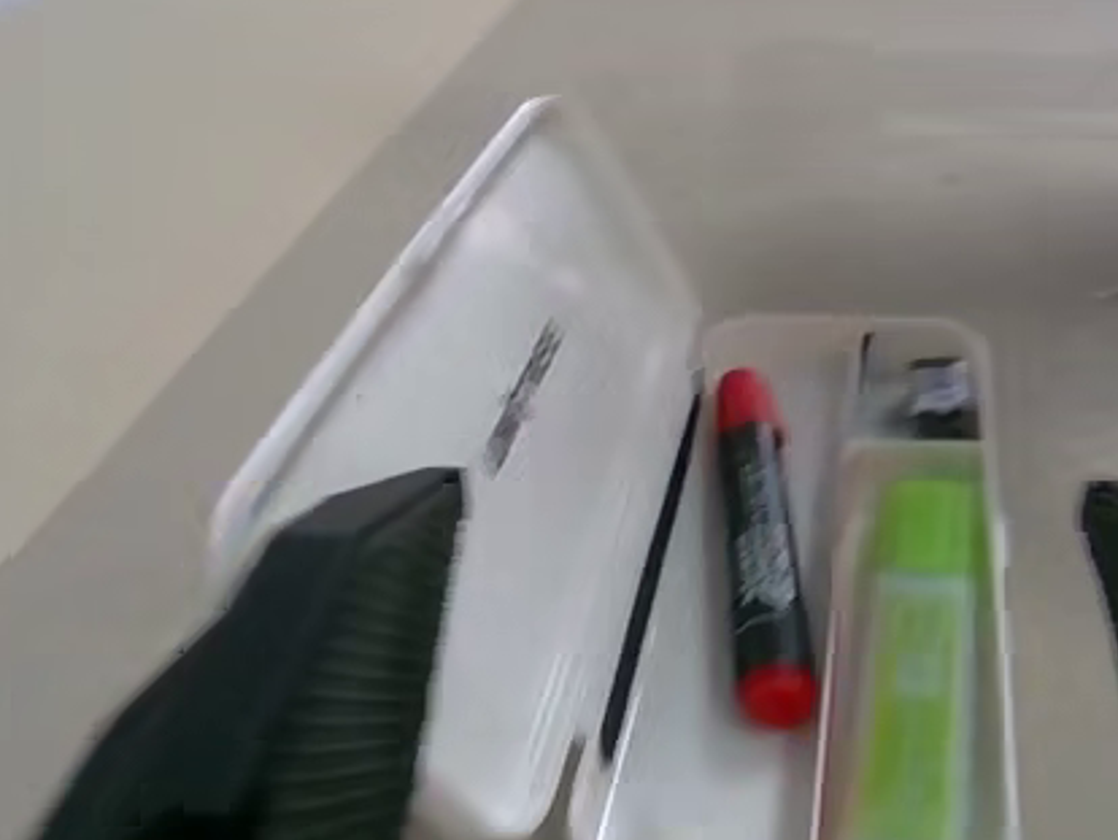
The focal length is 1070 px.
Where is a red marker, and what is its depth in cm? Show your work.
Position in the image: (762, 549)
Edge pixels: (728, 552), (795, 547)
Size in pixels = sqrt((795 - 728)^2 + (552 - 547)^2) = 67 px
Actual size ≈ 1.6 cm
Depth = focal length * actual size / size in pixels = 1070 * 1.6 / 67 = 25.6 cm
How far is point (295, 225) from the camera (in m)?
0.45
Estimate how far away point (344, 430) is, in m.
0.18
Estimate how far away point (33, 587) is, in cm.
29.3
